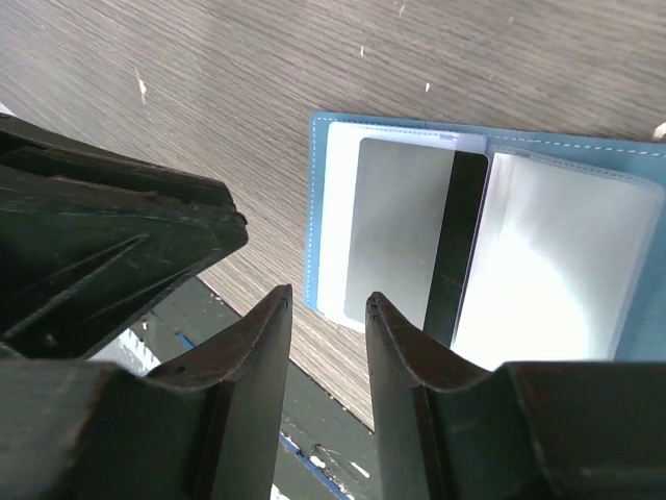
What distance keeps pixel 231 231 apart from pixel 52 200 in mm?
57

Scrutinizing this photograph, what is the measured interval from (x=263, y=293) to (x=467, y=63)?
166mm

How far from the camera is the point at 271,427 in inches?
4.17

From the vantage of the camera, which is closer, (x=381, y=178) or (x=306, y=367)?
(x=381, y=178)

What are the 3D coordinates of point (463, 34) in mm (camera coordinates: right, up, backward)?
(48, 80, -151)

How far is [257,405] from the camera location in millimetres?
85

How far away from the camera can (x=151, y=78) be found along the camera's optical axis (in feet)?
0.848

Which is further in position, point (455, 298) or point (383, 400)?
point (455, 298)

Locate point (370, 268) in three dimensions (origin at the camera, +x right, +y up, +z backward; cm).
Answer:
(1.7, -0.9, -18.7)

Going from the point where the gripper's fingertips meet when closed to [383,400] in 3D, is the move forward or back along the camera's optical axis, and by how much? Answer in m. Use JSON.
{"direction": "back", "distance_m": 0.053}

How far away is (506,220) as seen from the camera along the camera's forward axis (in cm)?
15.0

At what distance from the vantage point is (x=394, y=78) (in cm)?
17.0

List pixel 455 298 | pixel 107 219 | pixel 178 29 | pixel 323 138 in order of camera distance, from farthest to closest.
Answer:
1. pixel 178 29
2. pixel 323 138
3. pixel 455 298
4. pixel 107 219

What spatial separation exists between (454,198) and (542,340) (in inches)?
2.48

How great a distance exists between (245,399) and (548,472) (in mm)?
55

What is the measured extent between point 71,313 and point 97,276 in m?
0.016

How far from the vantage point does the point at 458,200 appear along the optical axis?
155mm

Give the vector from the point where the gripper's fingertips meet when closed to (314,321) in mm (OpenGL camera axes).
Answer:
(-8, -23, -82)

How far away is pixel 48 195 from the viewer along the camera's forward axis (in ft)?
0.356

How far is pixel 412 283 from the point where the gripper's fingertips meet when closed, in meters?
0.045

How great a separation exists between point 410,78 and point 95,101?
0.830 feet

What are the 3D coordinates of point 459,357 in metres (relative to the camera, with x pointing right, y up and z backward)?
(0.026, -0.023, -0.086)

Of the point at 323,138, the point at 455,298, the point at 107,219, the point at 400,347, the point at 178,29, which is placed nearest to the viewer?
the point at 400,347

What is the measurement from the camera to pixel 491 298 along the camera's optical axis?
0.525 feet

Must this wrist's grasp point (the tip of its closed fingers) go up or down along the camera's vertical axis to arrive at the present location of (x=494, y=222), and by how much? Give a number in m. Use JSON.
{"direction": "up", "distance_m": 0.028}

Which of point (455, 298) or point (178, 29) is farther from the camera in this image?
point (178, 29)

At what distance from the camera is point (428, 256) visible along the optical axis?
0.168m
